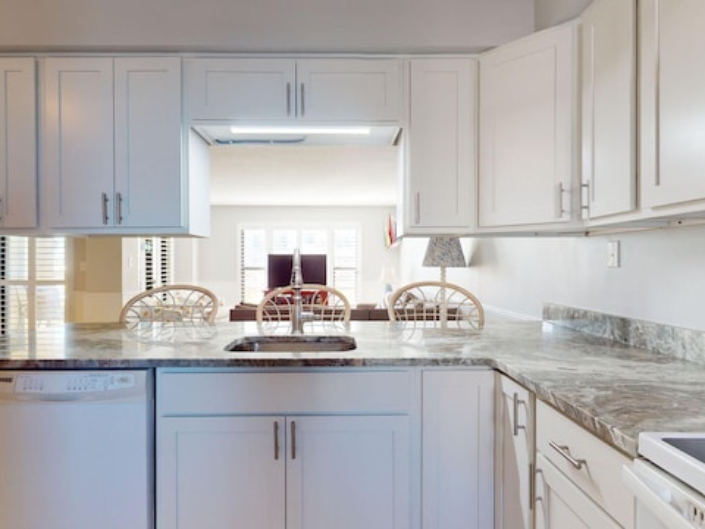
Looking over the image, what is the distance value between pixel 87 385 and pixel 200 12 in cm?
168

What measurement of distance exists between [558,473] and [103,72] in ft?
7.93

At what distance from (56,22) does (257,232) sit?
6.42 metres

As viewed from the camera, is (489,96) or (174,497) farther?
(489,96)

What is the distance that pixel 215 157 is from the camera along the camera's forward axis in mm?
4626

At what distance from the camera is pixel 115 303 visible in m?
4.66

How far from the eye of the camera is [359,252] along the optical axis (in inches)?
334

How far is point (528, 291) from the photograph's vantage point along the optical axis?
2998 millimetres

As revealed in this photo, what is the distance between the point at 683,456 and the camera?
0.81 metres

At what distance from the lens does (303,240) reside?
8.47 metres

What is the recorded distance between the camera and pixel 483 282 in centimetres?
400

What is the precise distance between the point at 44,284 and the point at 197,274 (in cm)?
278

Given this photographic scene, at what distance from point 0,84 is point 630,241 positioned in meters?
2.88

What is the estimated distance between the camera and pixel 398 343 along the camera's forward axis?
6.23ft

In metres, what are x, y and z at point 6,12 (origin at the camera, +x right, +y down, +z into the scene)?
(-1.58, -1.15, 2.04)

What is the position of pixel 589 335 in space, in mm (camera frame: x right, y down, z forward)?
(1085, 326, 2093)

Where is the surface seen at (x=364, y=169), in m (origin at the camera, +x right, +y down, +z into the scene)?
(0.14, -1.09, 5.24)

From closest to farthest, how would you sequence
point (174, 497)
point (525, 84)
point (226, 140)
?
point (174, 497), point (525, 84), point (226, 140)

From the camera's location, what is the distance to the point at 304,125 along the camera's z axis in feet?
7.02

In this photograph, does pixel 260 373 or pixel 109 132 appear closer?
pixel 260 373

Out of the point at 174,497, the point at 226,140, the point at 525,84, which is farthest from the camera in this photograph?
the point at 226,140

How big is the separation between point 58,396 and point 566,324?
89.0 inches
